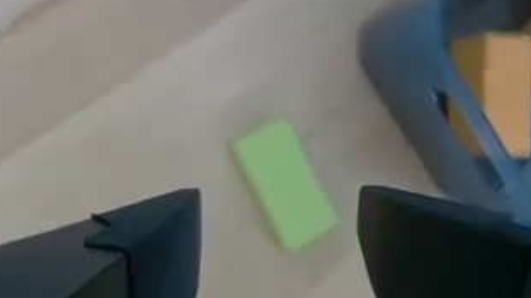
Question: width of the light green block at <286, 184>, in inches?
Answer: 1.2 inches, roughly.

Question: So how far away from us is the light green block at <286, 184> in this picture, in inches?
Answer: Estimated at 10.5 inches.

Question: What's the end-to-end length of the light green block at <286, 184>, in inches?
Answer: Probably 2.5 inches.

